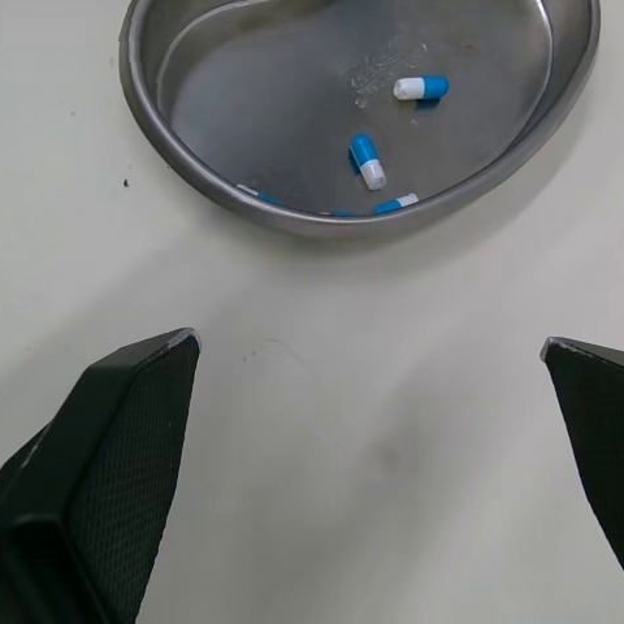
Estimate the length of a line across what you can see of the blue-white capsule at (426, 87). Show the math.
Real size ~ 2.0 cm
Endpoints: (394, 87), (449, 87)
Apparent size = 449 - 394 = 55 px
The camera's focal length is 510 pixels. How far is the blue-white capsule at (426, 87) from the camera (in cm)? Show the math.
Depth = focal length * real size / apparent size = 510 * 2.0 / 55 = 18.5 cm
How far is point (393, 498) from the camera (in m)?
0.146
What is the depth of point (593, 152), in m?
0.189
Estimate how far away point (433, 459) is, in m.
0.150
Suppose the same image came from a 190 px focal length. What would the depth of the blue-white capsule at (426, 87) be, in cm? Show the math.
Depth = focal length * real size / apparent size = 190 * 2.0 / 55 = 6.9 cm
